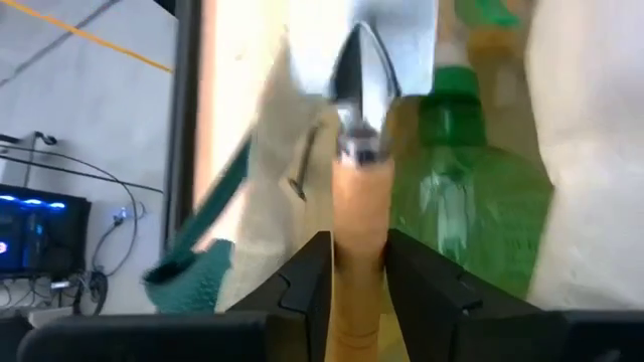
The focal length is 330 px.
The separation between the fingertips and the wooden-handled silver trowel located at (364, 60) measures 5.8 centimeters.
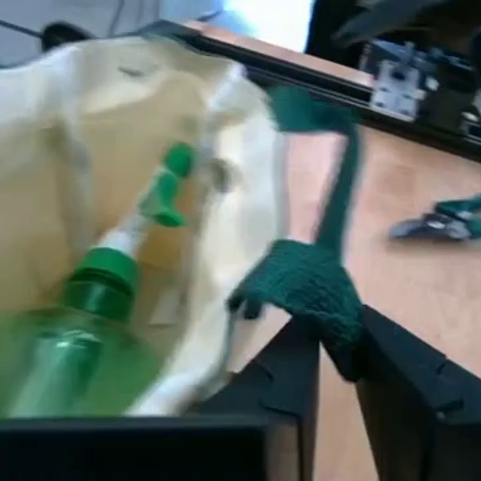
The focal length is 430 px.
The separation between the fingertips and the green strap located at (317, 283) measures 2.0 centimeters.
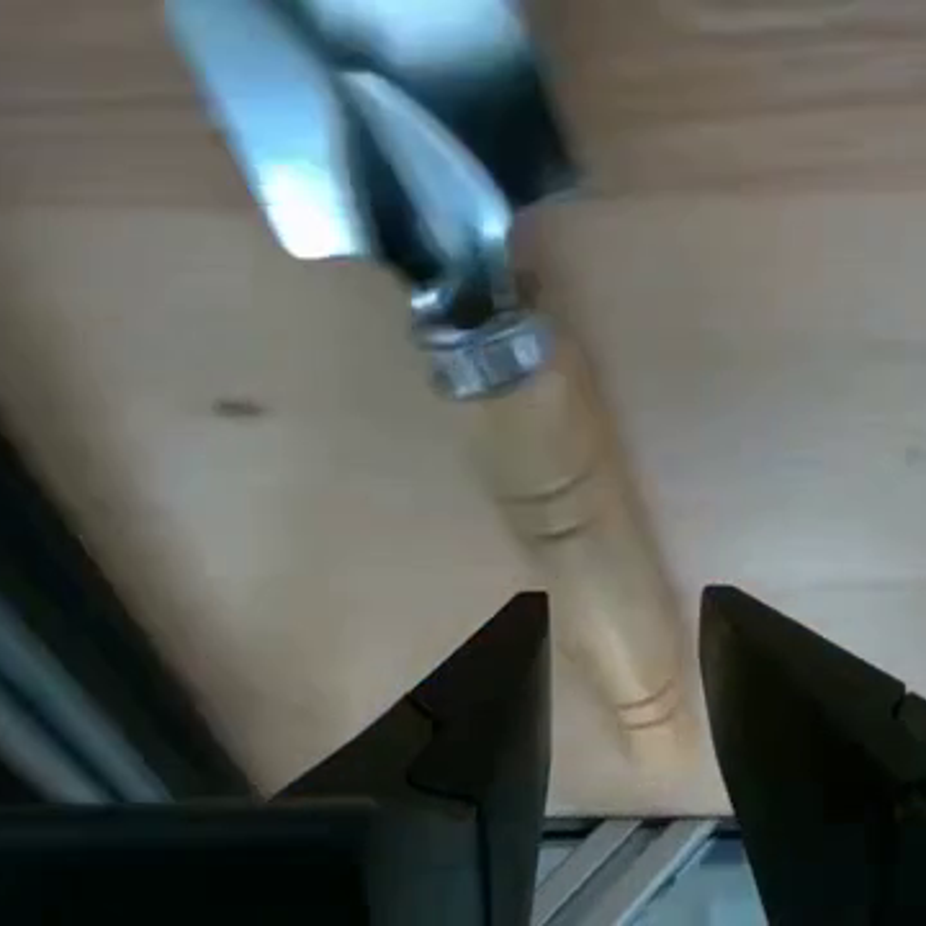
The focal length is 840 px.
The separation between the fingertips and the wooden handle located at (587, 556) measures 1.6 centimeters.
